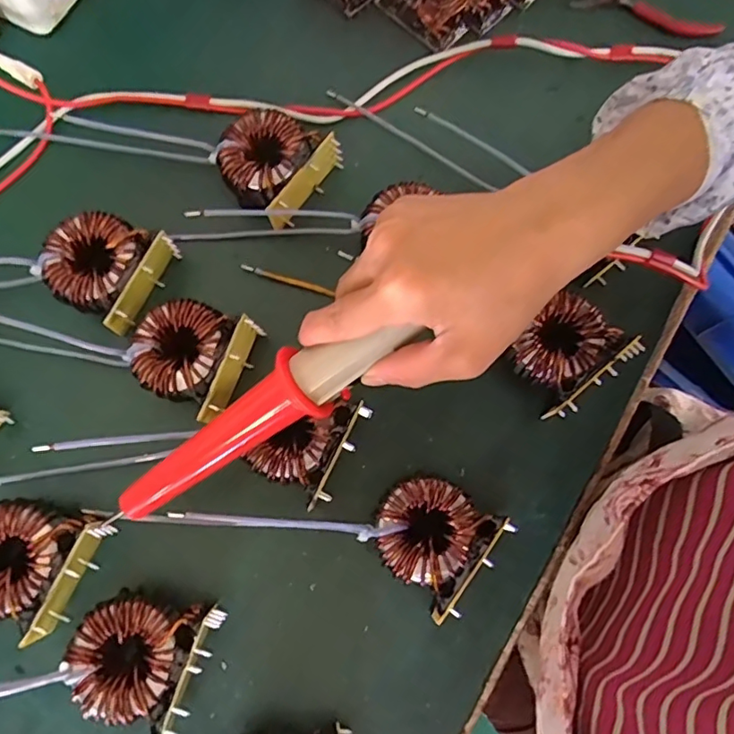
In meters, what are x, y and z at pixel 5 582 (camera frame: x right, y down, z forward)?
(-0.221, 0.132, 0.335)

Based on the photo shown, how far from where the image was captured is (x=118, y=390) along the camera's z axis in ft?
1.29

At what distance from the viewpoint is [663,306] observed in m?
0.42

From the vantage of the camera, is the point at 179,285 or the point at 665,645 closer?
the point at 665,645

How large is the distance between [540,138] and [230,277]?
11.09 inches

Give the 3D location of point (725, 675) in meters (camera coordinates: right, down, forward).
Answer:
(0.134, 0.115, 0.204)

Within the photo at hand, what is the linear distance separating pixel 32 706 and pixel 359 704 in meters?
0.21

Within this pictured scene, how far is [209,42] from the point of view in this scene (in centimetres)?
49.7

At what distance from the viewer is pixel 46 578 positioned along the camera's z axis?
1.099ft

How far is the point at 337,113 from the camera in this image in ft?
1.42

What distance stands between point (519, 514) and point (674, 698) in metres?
0.17

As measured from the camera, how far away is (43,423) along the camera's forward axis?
390mm

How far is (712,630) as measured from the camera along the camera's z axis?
22.2 centimetres

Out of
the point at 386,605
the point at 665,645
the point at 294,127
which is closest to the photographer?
the point at 665,645

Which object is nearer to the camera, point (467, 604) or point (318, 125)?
point (467, 604)

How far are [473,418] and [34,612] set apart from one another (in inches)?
12.06

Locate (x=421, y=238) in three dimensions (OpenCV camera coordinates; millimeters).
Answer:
(23, -54, 228)

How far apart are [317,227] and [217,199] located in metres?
0.10

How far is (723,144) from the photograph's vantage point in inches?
10.21

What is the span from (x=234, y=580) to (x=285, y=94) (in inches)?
16.57

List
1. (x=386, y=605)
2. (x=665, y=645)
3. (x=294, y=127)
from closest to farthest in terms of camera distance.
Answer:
1. (x=665, y=645)
2. (x=386, y=605)
3. (x=294, y=127)

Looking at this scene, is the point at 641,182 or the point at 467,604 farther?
the point at 467,604

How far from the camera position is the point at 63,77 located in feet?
1.59
